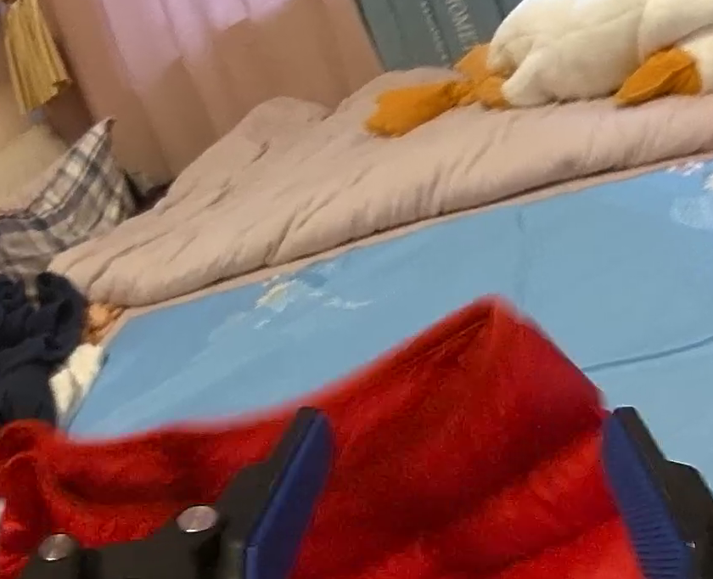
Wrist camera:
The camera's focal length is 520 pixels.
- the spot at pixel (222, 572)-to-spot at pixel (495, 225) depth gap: 0.530 metres
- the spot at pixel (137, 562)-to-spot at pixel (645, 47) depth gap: 0.515 metres
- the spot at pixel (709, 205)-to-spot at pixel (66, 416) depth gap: 0.233 metres
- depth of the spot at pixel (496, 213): 0.625 metres
